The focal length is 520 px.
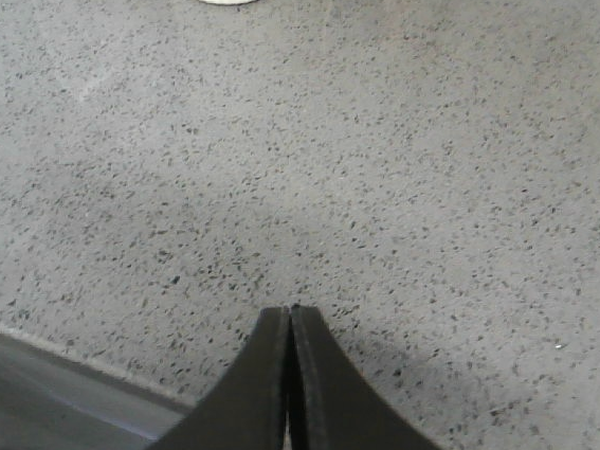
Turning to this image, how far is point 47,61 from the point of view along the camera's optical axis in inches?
11.06

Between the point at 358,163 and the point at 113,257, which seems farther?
the point at 358,163

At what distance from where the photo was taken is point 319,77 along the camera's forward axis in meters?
0.28

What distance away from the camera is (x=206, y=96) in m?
0.27

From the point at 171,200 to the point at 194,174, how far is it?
18mm

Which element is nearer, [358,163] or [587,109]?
[358,163]

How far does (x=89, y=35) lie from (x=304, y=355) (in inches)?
10.52

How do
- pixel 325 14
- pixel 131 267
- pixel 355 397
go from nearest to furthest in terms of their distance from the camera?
1. pixel 355 397
2. pixel 131 267
3. pixel 325 14

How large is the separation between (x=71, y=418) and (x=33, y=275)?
6.2 cm

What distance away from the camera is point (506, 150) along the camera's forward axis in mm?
263

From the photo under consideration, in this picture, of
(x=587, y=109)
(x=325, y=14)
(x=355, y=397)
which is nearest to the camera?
(x=355, y=397)

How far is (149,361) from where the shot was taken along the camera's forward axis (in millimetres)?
207

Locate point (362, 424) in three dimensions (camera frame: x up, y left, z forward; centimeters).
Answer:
(-2.7, -0.8, 7.1)

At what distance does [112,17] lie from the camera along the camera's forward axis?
0.985 ft

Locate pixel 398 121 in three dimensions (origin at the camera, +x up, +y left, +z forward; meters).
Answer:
(0.054, -0.051, 0.271)

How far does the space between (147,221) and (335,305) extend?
93 mm

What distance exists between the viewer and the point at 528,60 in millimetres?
295

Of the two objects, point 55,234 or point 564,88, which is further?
point 564,88

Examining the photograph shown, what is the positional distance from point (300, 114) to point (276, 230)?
0.07m

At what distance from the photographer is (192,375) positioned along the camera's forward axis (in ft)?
0.67

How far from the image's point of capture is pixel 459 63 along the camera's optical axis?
11.53 inches

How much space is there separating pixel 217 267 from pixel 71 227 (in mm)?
69

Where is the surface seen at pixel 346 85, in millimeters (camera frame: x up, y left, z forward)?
(76, -25, 282)
